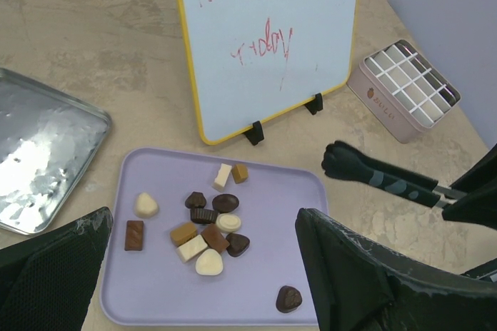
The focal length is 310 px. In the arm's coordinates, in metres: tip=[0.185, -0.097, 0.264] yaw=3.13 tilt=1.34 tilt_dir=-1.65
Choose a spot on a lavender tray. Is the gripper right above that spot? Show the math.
Lavender tray: pixel (156, 293)
Where the gripper would land: (160, 283)
Offset right in the picture: about -0.004 m
Offset up in the picture: about -0.011 m
Picture right, in the arm's axes = (cos(yaw), sin(yaw)) = (cos(3.13), sin(3.13)) = (-1.000, 0.012)
Picture up, in the arm's axes = (-sin(yaw), cos(yaw)) = (-0.012, -1.000)
Move = offset right * picture right + offset up * picture up = -0.004 * (-1.000, 0.012) + (-0.011) * (-0.012, -1.000) = (0.004, 0.011) m
Goal = tip + move = (0.185, -0.097) + (0.004, 0.011) = (0.189, -0.086) m
Length of the move = sqrt(0.004^2 + 0.011^2) = 0.012 m
Lined up (within 0.02 m)? 0.012 < 0.02, so yes
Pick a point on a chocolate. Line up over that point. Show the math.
Chocolate: pixel (225, 202)
Where the gripper would land: (160, 283)
Offset right in the picture: about 0.074 m
Offset up in the picture: about 0.102 m
Picture right, in the arm's axes = (cos(yaw), sin(yaw)) = (cos(3.13), sin(3.13)) = (-1.000, 0.012)
Picture up, in the arm's axes = (-sin(yaw), cos(yaw)) = (-0.012, -1.000)
Move = offset right * picture right + offset up * picture up = 0.074 * (-1.000, 0.012) + 0.102 * (-0.012, -1.000) = (-0.075, -0.101) m
Goal = tip + move = (0.185, -0.097) + (-0.075, -0.101) = (0.110, -0.198) m
Length of the move = sqrt((-0.075)^2 + (-0.101)^2) = 0.126 m
Lined up before the move (within 0.02 m)? 0.126 >= 0.02, so no
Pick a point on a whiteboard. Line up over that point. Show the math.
Whiteboard: pixel (269, 35)
Where the gripper would land: (160, 283)
Offset right in the picture: about 0.107 m
Offset up in the picture: about 0.315 m
Picture right, in the arm's axes = (cos(yaw), sin(yaw)) = (cos(3.13), sin(3.13)) = (-1.000, 0.012)
Picture up, in the arm's axes = (-sin(yaw), cos(yaw)) = (-0.012, -1.000)
Move = offset right * picture right + offset up * picture up = 0.107 * (-1.000, 0.012) + 0.315 * (-0.012, -1.000) = (-0.111, -0.314) m
Goal = tip + move = (0.185, -0.097) + (-0.111, -0.314) = (0.074, -0.411) m
Length of the move = sqrt((-0.111)^2 + (-0.314)^2) = 0.333 m
Lined up before the move (within 0.02 m)? 0.333 >= 0.02, so no
